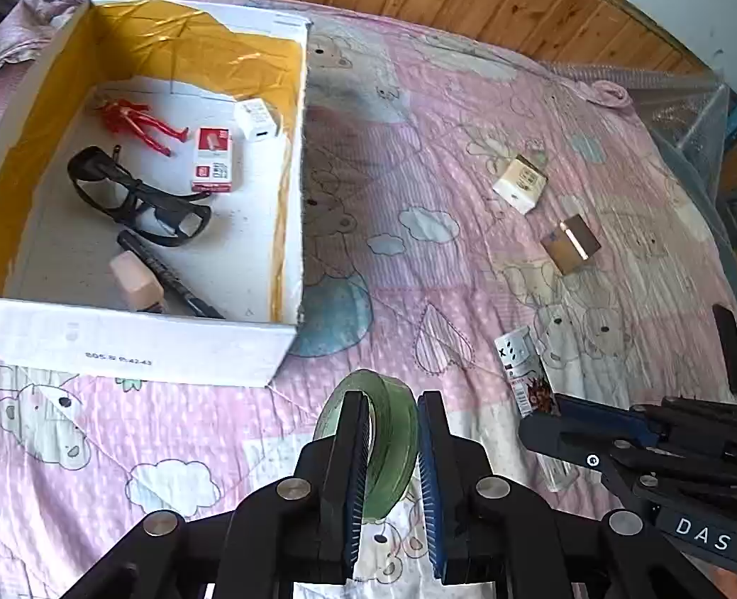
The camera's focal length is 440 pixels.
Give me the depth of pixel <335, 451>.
95 mm
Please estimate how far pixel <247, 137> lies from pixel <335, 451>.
384 mm
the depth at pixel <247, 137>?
404 mm
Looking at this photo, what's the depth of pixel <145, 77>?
374 mm
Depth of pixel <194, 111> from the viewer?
403 mm
